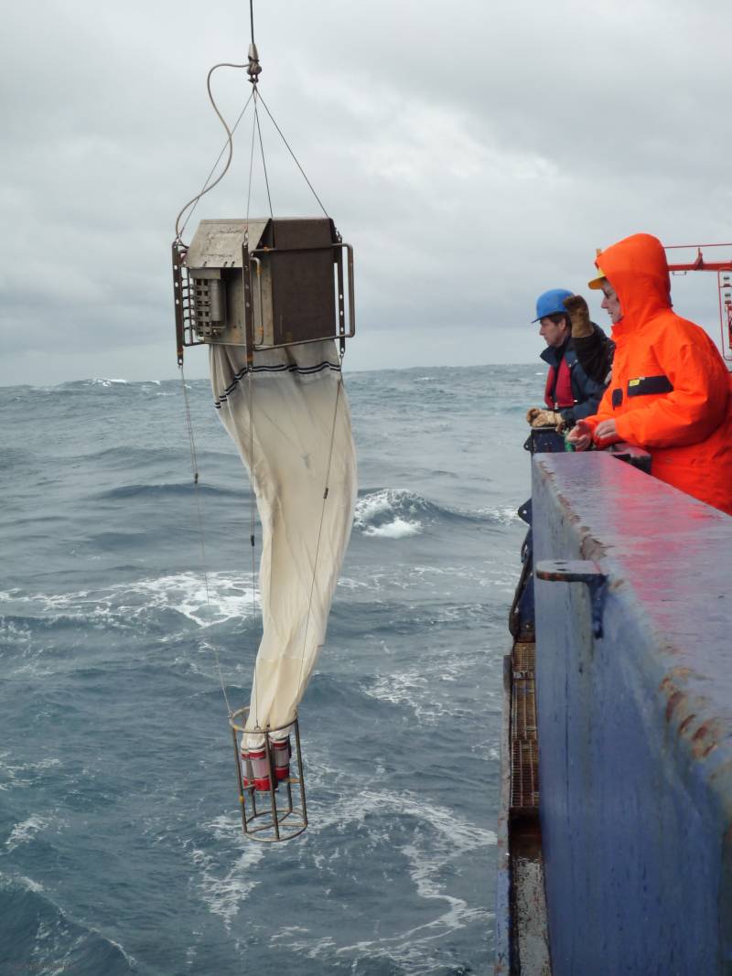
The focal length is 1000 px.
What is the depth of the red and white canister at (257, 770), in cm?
717.6
